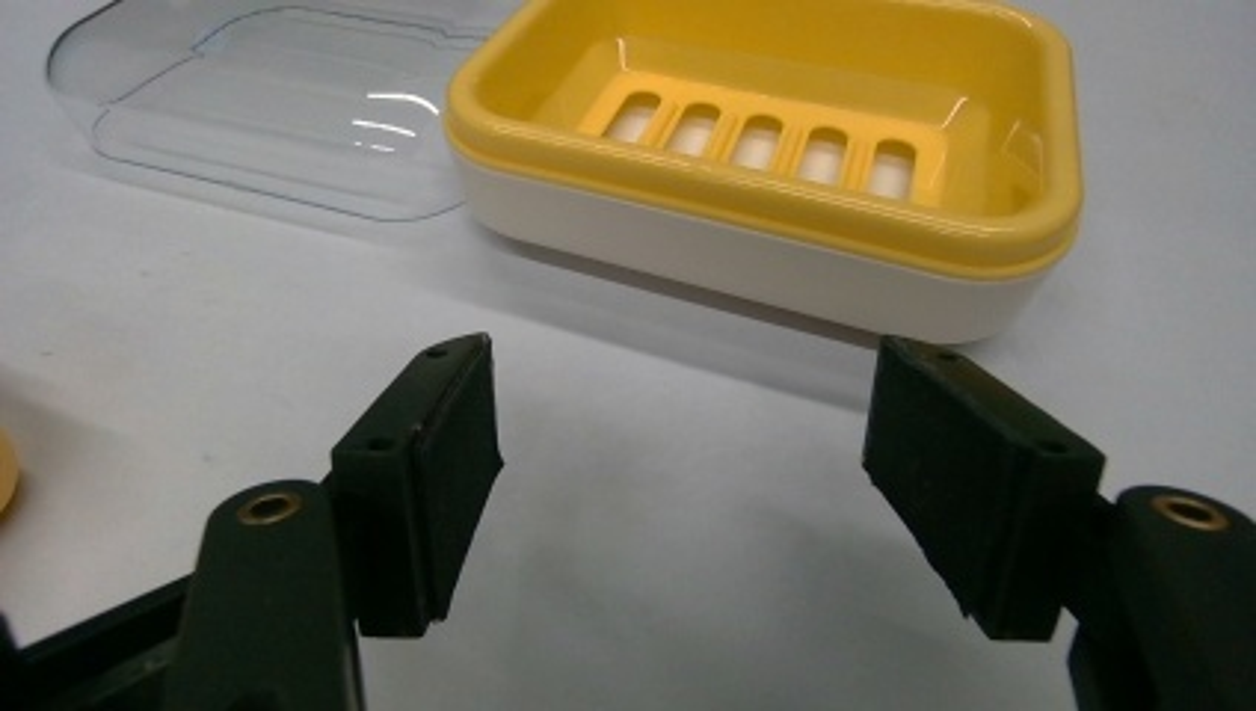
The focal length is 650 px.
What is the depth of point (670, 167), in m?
0.12
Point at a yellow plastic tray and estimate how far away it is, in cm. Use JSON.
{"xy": [851, 125], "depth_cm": 17.0}
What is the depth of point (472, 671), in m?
0.10
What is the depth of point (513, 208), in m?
0.14
